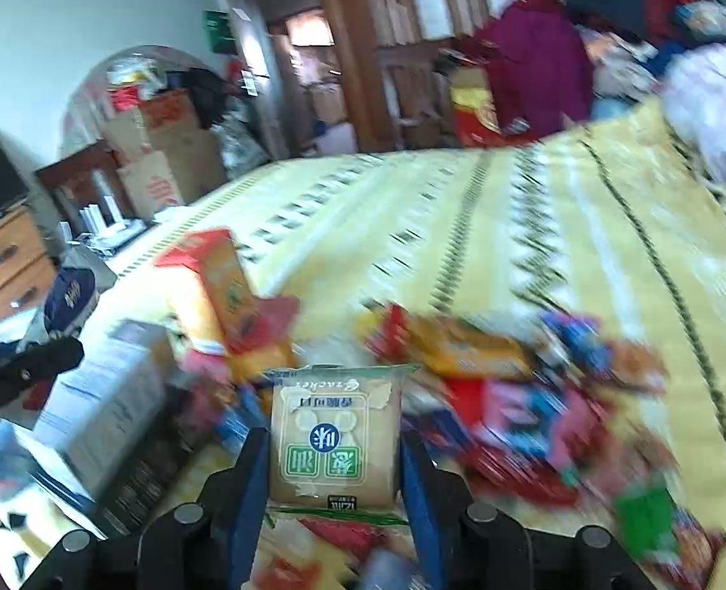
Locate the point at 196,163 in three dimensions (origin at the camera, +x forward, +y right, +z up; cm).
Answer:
(173.0, -80.1, 67.2)

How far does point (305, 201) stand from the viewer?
0.944m

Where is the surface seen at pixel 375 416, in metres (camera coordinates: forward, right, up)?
(0.109, 0.004, -0.035)

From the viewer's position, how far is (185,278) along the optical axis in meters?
0.391

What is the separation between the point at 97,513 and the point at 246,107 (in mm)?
2405

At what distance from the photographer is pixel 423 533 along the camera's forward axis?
0.252 ft

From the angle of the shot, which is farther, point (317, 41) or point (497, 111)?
point (317, 41)

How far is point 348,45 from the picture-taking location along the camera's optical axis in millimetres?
1823

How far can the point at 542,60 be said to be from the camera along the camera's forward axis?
1.190 meters

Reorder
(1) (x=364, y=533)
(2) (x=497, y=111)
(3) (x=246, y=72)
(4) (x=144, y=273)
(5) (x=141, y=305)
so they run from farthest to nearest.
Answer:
(3) (x=246, y=72)
(2) (x=497, y=111)
(4) (x=144, y=273)
(5) (x=141, y=305)
(1) (x=364, y=533)

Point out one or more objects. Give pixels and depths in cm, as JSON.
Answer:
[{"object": "square green-and-cream cracker packet", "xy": [334, 436], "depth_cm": 10.9}]

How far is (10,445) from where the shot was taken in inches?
12.38

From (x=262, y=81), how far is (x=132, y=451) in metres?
2.333

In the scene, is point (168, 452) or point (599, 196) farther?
point (599, 196)

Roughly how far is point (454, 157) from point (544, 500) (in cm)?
102.8

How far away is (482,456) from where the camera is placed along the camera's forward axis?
0.267 m

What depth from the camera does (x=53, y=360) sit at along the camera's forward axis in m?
0.162

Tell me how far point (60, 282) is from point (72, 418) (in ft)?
0.360
